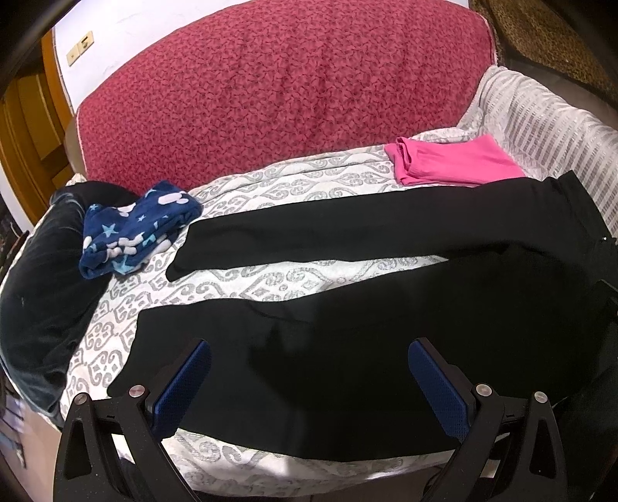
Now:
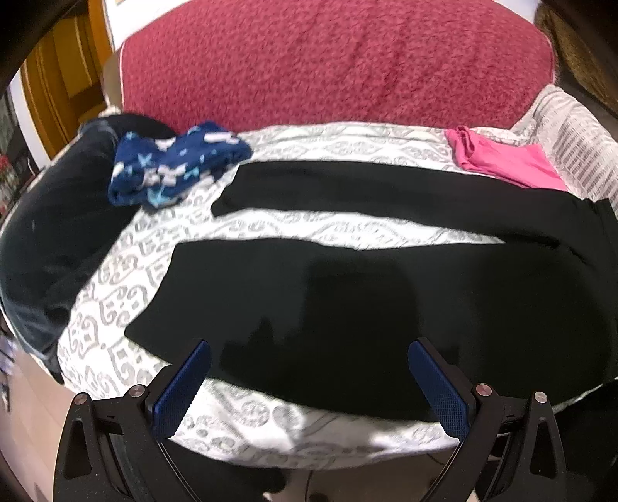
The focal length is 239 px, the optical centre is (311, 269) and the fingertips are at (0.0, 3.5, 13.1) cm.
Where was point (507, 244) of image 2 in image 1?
[450, 260]
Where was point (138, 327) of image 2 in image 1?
[118, 387]
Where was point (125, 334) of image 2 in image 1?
[108, 394]
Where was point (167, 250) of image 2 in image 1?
[135, 317]
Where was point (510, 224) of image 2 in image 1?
[455, 237]
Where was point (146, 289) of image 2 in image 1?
[121, 353]
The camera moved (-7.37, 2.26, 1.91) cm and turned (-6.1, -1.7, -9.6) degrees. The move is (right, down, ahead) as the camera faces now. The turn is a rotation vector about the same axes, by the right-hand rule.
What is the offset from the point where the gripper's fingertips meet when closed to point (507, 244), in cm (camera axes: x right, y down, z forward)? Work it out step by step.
In image 1: (450, 260)
Lens distortion: too large to triangulate
Depth ≈ 20.1 cm
Right of the camera ≈ 22.1 cm
Down from the camera ≈ -2.8 cm
Offset = (right, down, depth) − fingertips = (22.1, -2.8, 20.1) − (0.0, 3.5, 13.1) = (22.1, -6.3, 7.0) cm
Between the fingers? no
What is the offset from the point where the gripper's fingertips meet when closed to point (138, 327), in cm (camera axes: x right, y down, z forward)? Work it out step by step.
In image 1: (118, 387)
Lens distortion: too large to triangulate
Depth ≈ 19.9 cm
Right of the camera ≈ -18.3 cm
Down from the camera ≈ 6.2 cm
Offset = (right, down, depth) − fingertips = (-18.3, 6.2, 19.9) − (0.0, 3.5, 13.1) = (-18.3, 2.7, 6.8) cm
Between the fingers? no
